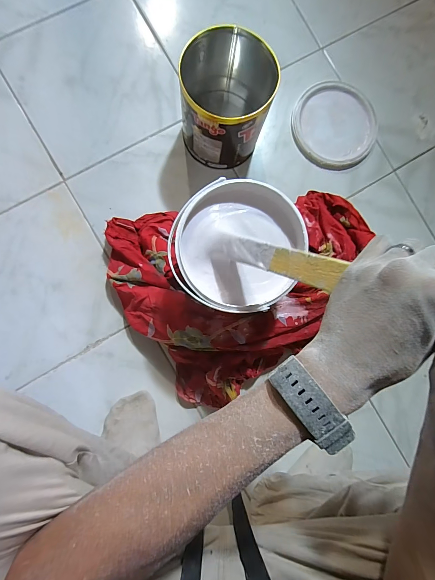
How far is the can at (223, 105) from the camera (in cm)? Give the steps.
Opposite edges: (229, 25), (229, 169)
Physical size ≈ 24.8 cm
Size in pixels = 169 - 25 = 144 px
Focal length ≈ 300 px
Depth = focal length * physical size / size in pixels = 300 * 24.8 / 144 = 51.7 cm
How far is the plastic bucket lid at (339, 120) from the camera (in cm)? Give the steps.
Opposite edges: (333, 81), (333, 171)
Physical size ≈ 18.5 cm
Size in pixels = 171 - 81 = 90 px
Depth = focal length * physical size / size in pixels = 300 * 18.5 / 90 = 61.7 cm
